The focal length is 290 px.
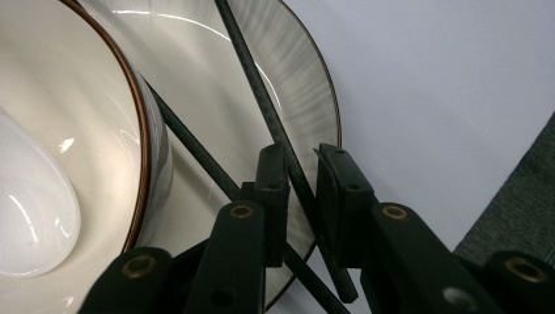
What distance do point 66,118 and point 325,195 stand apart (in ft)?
0.369

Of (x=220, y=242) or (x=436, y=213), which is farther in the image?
(x=436, y=213)

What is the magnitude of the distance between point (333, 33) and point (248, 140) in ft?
0.258

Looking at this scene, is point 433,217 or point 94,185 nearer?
point 94,185

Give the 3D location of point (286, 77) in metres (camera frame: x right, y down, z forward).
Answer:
(0.004, -0.036, 0.132)

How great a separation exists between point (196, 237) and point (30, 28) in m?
0.096

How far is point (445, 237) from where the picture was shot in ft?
0.464

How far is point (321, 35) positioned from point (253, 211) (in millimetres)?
121

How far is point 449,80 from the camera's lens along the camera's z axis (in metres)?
0.155

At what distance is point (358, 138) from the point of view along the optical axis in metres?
0.148

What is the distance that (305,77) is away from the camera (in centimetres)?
12.5

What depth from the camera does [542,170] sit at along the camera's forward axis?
78.3cm

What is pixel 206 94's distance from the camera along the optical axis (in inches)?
5.45

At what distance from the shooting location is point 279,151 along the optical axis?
3.80 inches

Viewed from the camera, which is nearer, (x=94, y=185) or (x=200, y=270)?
(x=200, y=270)

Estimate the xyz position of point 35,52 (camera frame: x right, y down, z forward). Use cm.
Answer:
(-8.5, -3.7, 10.0)

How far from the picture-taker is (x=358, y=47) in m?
0.156
